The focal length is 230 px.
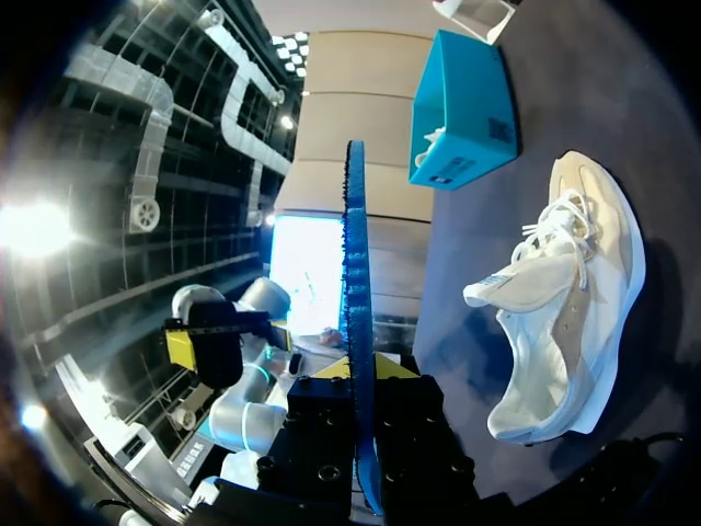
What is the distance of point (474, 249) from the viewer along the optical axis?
0.483m

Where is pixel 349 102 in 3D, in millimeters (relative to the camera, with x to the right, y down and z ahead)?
(-169, -1760, 1965)

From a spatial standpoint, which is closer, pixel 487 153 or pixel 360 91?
pixel 487 153

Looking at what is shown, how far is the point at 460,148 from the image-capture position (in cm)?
33.8

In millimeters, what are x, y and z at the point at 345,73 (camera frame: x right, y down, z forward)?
(-220, -2112, 1821)

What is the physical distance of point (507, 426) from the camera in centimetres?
13.4

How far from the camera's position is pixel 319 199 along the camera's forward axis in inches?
77.39

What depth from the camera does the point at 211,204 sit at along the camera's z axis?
460.5 cm

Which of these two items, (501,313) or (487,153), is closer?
(501,313)

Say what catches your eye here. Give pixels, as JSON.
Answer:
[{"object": "insole", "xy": [356, 275]}]

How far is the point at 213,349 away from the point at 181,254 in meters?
5.651

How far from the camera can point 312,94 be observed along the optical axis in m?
1.937

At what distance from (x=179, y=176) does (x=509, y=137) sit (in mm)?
5537

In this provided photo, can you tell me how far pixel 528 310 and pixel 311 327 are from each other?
1.974m

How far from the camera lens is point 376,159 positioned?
2.128m

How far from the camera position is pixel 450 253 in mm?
644

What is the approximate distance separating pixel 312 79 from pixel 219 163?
3.951m

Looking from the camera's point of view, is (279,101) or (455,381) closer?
(455,381)
